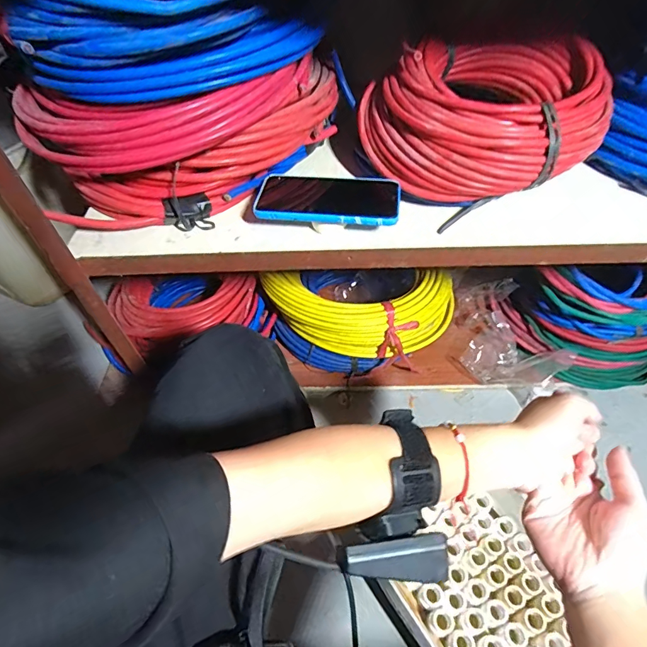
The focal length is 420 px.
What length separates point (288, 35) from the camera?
42.5cm

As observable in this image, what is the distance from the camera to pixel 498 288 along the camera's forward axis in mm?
815

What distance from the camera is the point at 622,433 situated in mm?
757

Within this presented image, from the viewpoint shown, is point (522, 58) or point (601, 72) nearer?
point (601, 72)

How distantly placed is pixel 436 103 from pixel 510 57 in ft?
0.501

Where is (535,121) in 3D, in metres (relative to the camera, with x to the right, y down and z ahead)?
(0.211, -0.201, 0.420)

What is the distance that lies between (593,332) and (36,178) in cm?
109.2

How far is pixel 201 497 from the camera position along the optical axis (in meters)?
0.205

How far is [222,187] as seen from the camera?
0.493 metres

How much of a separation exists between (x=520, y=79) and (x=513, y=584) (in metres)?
0.665

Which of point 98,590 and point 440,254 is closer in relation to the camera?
point 98,590

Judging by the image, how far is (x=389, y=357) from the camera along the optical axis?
765 millimetres

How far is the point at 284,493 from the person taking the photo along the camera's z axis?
0.766 ft

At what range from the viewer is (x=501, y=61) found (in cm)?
51.1

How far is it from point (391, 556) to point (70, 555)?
0.182 metres

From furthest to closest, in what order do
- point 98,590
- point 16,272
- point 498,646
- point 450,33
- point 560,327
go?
point 16,272 → point 560,327 → point 450,33 → point 498,646 → point 98,590

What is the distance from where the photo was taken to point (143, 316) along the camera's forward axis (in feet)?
2.414

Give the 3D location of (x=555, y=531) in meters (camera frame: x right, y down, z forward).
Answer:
(0.163, 0.145, 0.296)

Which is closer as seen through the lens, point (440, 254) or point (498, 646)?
point (440, 254)

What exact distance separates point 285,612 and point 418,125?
26.01 inches

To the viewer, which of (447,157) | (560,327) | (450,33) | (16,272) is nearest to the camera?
(447,157)

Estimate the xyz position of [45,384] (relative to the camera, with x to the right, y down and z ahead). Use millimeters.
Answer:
(-543, 119, 825)

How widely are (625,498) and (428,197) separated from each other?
13.53 inches
